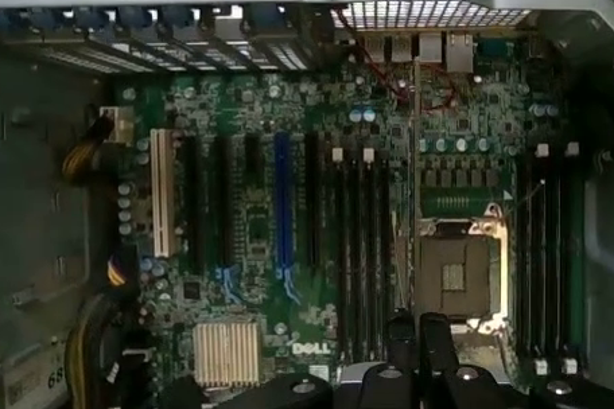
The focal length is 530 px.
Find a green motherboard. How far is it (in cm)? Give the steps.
Pixel: (341, 194)
Endpoints: (124, 242), (578, 192)
Apparent size = √((578 - 124)² + (242 - 192)²) = 457 px
True size ≈ 31.7 cm
Distance from the camera = focal length × true size / apparent size = 530 × 31.7 / 457 = 36.8 cm
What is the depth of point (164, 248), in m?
0.355
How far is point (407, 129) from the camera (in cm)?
36.6
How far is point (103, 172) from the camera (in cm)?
35.5
